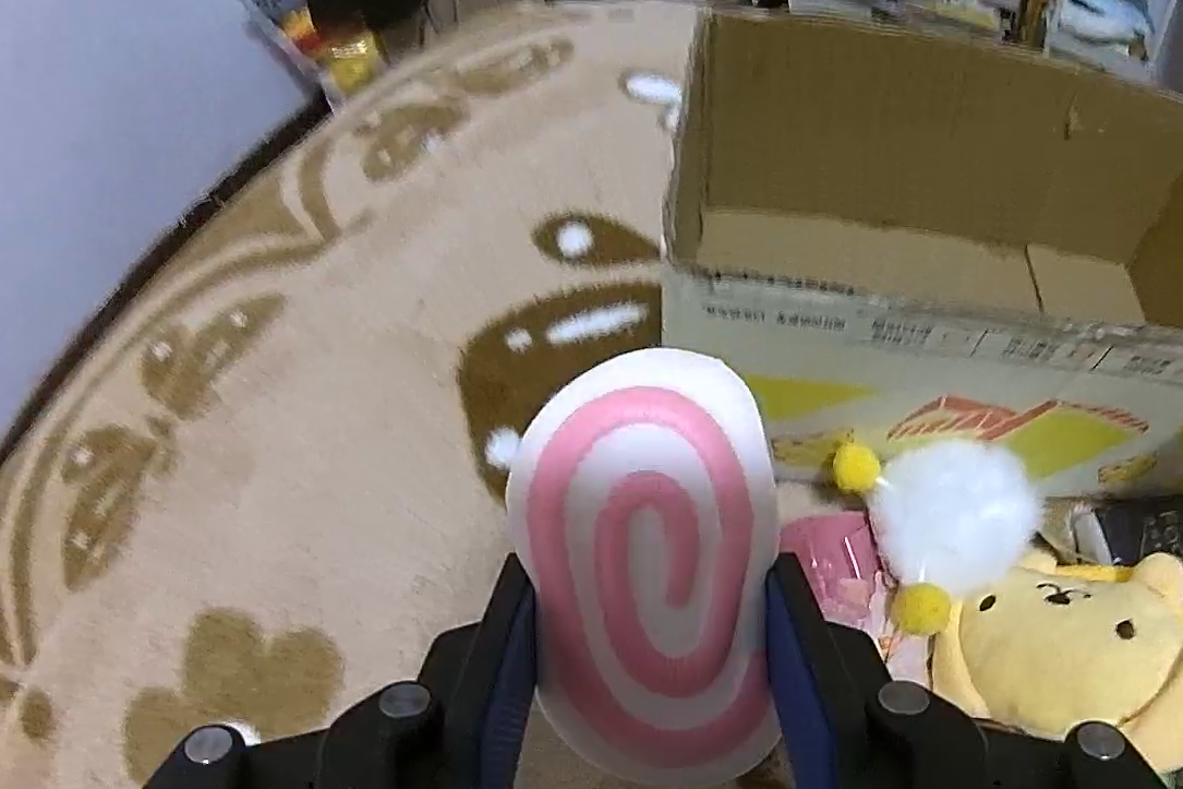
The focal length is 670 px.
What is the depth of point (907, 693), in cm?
7.7
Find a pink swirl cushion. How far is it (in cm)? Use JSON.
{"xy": [647, 572], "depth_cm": 10.8}
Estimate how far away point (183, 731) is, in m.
0.182
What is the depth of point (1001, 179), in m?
0.268
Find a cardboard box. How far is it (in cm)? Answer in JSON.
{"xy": [936, 201], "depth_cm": 28.6}
